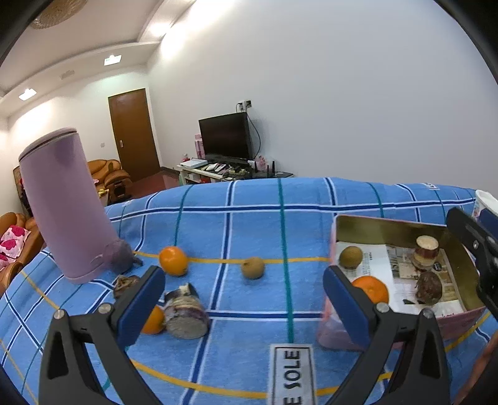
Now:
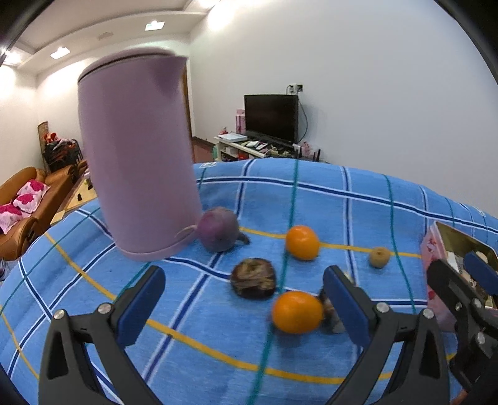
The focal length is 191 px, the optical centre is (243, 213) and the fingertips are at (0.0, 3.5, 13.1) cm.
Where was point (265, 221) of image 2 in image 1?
[158, 245]
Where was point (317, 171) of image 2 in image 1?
[203, 193]
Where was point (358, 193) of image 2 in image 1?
[240, 205]
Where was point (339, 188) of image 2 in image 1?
[221, 205]
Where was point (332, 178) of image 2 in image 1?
[216, 196]
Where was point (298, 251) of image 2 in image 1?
[169, 268]
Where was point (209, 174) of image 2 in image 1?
[126, 211]
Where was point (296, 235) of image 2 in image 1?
[166, 255]
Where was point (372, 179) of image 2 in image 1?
[261, 187]
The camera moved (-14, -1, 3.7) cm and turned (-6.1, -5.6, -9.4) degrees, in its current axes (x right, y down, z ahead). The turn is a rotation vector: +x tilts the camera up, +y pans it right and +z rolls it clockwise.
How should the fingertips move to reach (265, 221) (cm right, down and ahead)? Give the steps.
Same point in image 1: (158, 245)
Lens distortion: too large to triangulate
Estimated depth ~ 25.4 cm
Right of the camera = (x - centre x) * depth / focal length = (265 - 243) * 25.4 / 191 = 2.9 cm
Down from the camera = (y - centre y) * depth / focal length = (221 - 213) * 25.4 / 191 = 1.1 cm
From the fingertips = (right, down, depth) - fingertips = (2.9, 1.1, 25.4) - (0.0, 3.5, 13.1) = (2.9, -2.4, 12.3) cm
Between the fingers? no
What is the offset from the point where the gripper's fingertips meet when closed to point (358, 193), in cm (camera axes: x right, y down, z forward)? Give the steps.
Same point in image 1: (240, 205)
Lens distortion: too large to triangulate
Estimated depth ~ 24.2 cm
Right of the camera ~ 16.7 cm
Down from the camera ~ -2.9 cm
From the fingertips = (right, down, depth) - fingertips = (16.7, -2.9, 24.2) - (0.0, 3.5, 13.1) = (16.7, -6.4, 11.1) cm
Between the fingers? no
